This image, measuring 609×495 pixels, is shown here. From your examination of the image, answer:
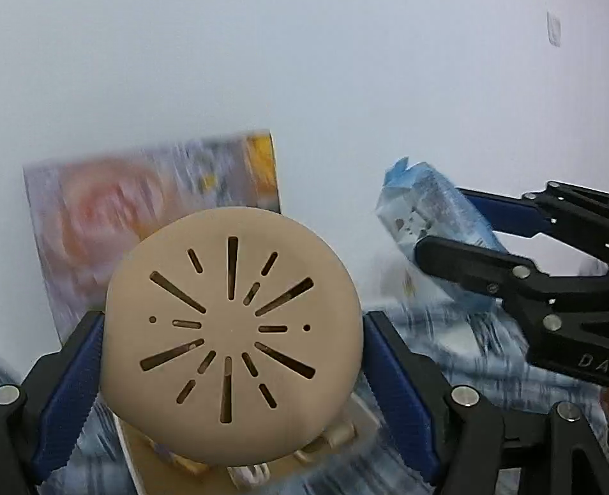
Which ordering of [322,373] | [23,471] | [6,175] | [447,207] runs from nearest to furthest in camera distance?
[23,471] → [322,373] → [447,207] → [6,175]

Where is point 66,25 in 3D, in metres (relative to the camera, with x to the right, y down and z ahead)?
(-0.255, -0.244, 0.323)

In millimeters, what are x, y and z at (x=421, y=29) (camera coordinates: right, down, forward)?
(218, -364, 584)

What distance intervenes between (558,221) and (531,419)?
0.144m

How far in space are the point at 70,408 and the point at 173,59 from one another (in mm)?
429

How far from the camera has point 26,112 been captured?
1.088 feet

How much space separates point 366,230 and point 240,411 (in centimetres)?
57.1

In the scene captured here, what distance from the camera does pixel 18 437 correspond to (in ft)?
0.187

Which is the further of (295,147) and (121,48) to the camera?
(295,147)

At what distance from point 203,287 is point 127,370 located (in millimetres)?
33

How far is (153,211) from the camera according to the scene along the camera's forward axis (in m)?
0.418

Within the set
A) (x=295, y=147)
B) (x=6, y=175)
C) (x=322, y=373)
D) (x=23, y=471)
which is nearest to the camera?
(x=23, y=471)

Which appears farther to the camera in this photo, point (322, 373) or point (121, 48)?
point (121, 48)

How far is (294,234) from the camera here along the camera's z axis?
122 mm

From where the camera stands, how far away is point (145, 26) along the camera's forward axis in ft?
1.216

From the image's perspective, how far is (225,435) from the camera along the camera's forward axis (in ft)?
0.308

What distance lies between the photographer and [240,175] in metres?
0.461

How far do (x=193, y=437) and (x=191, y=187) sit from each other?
1.236ft

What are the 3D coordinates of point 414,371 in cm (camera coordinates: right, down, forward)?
(2.7, 3.0, 9.0)

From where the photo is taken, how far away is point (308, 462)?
358 mm

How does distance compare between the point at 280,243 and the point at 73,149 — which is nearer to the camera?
the point at 280,243

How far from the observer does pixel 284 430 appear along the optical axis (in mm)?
97

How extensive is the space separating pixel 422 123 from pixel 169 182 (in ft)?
1.479
